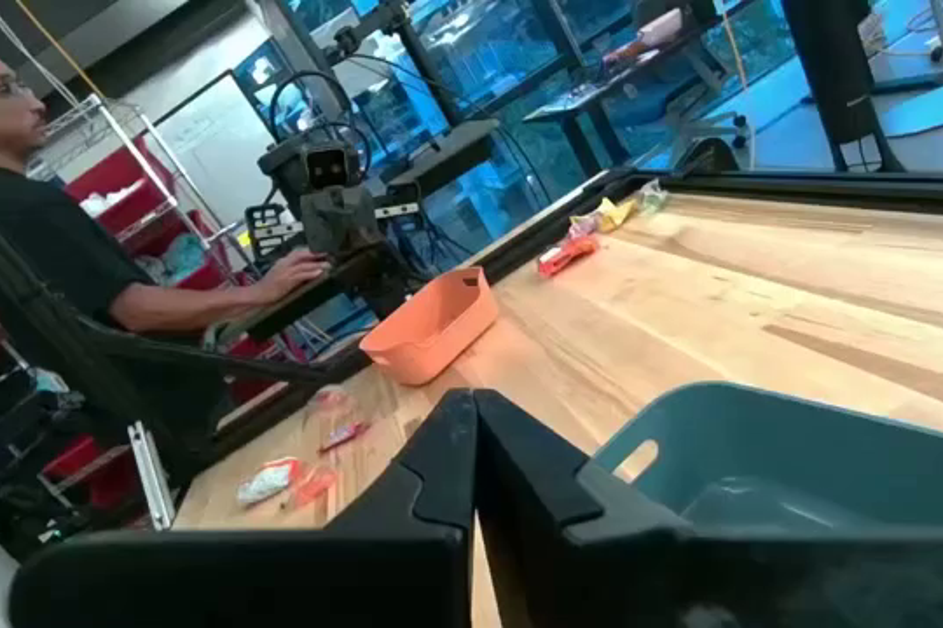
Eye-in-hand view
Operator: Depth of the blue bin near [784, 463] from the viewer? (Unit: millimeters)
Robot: 255 mm
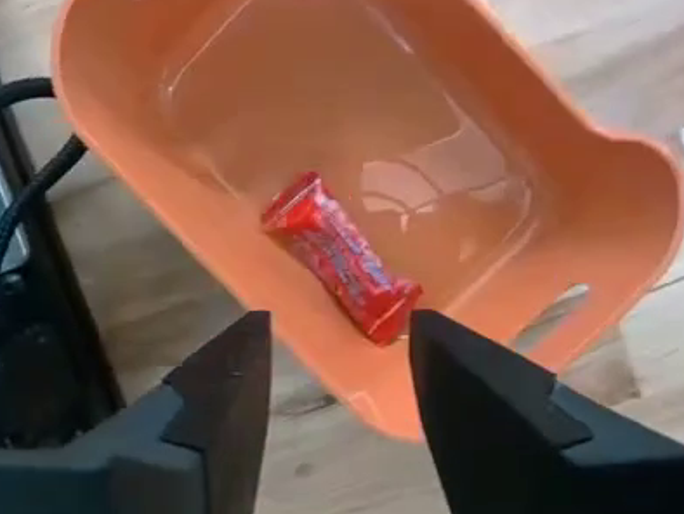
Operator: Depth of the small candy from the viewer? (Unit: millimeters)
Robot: 193 mm
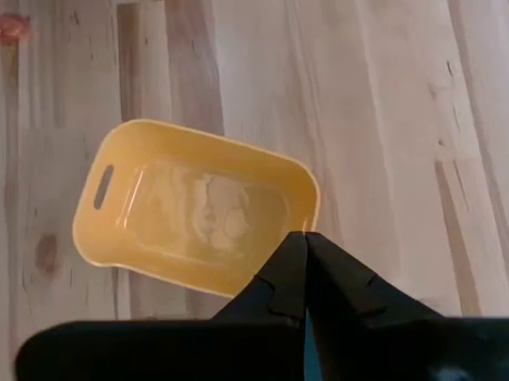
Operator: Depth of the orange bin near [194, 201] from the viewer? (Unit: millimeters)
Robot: 290 mm
